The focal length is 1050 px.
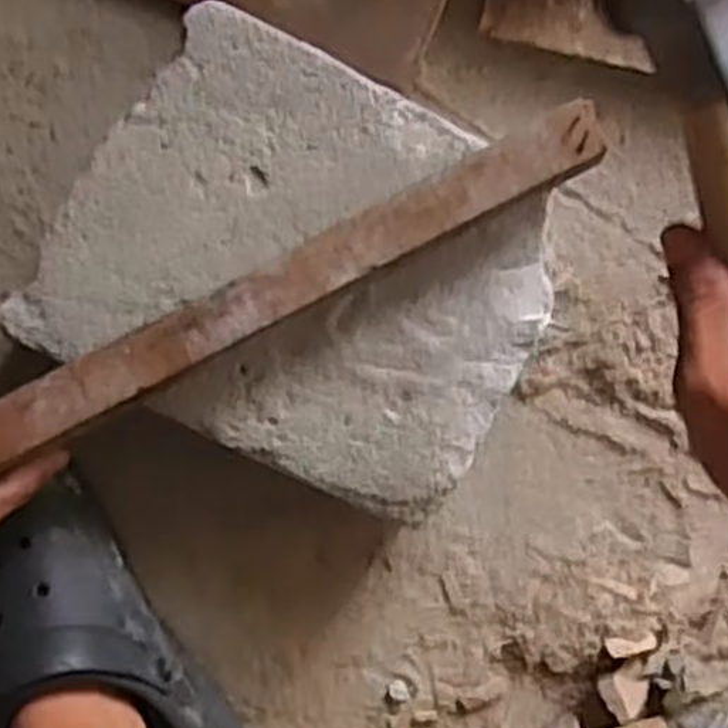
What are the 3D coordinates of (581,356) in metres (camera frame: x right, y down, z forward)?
(0.126, -0.004, 0.610)

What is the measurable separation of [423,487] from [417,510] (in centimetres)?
1.3

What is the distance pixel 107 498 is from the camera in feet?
2.038

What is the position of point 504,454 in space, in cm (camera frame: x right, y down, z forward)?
(8.3, 5.3, 62.2)

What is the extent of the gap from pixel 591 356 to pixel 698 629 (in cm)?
17.6

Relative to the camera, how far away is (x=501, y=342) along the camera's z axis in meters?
0.543

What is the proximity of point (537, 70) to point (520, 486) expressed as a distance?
0.792ft

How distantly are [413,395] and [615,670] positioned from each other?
0.724 feet

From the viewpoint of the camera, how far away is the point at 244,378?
54.2 cm

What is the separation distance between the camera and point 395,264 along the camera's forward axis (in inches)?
20.85

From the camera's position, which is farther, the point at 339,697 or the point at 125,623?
the point at 339,697

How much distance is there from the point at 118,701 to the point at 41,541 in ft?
0.301

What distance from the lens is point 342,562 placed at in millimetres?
630

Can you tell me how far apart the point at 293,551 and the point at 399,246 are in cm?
21.9

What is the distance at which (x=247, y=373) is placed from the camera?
54.2 centimetres

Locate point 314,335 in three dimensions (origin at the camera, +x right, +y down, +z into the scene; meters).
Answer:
(-0.025, -0.015, 0.539)

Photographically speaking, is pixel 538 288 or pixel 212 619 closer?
pixel 538 288

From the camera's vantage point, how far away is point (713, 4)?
0.305 m

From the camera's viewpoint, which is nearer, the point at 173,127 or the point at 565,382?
the point at 173,127

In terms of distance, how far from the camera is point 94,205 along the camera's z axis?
532 millimetres

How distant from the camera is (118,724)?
0.550 meters
